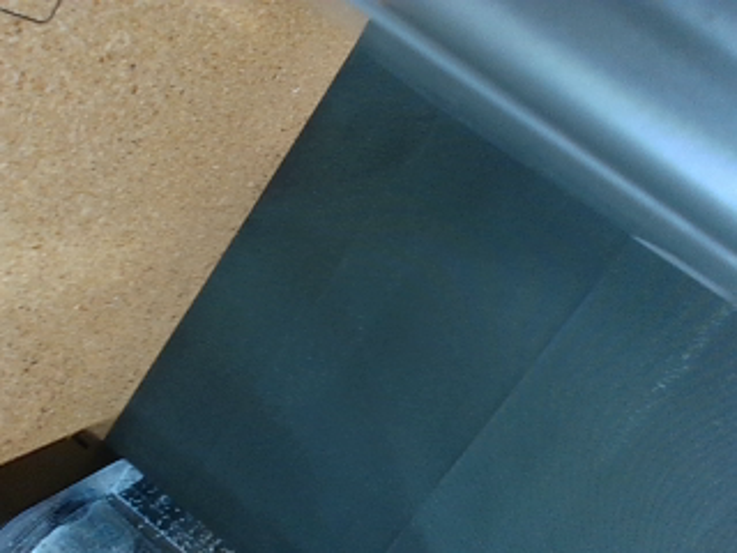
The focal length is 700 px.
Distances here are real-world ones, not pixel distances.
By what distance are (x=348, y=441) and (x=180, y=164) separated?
202 mm

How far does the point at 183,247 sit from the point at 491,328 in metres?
0.180

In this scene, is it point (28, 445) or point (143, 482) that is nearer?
point (28, 445)

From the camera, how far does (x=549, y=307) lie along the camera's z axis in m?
0.397

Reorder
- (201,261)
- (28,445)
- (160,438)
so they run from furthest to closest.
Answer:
(160,438), (201,261), (28,445)

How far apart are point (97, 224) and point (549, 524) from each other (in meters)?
0.291

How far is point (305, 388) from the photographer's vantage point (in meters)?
0.443

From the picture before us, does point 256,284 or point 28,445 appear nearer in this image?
point 28,445

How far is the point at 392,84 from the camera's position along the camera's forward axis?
41.8 cm

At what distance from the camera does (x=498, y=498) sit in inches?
16.23

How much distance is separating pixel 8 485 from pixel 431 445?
9.00 inches

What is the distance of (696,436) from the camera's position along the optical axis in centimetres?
38.0

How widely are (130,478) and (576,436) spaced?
27.2 cm

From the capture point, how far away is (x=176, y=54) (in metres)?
0.272

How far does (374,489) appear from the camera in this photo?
434 mm

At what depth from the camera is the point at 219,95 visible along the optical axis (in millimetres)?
319

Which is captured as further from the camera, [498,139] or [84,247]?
[498,139]

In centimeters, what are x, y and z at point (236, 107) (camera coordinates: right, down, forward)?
(-6.9, -8.0, 34.0)

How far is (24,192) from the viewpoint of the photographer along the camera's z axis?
0.814ft

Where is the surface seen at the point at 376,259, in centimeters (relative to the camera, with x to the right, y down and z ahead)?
(-0.2, -0.9, 42.4)

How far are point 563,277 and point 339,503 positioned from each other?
19.6cm

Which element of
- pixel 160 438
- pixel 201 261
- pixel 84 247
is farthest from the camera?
pixel 160 438

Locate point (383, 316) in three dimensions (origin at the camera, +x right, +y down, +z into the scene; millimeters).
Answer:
(2, 26, 425)
